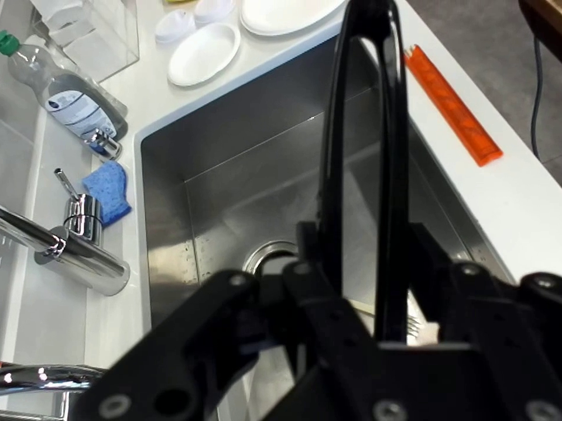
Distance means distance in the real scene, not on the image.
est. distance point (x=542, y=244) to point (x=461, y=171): 116 mm
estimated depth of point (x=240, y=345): 118 mm
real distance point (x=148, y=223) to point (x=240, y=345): 599 mm
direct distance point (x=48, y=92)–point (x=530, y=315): 747 mm
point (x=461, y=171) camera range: 480 mm
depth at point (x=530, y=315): 113 mm
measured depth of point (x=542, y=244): 407 mm
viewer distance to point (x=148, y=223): 683 mm
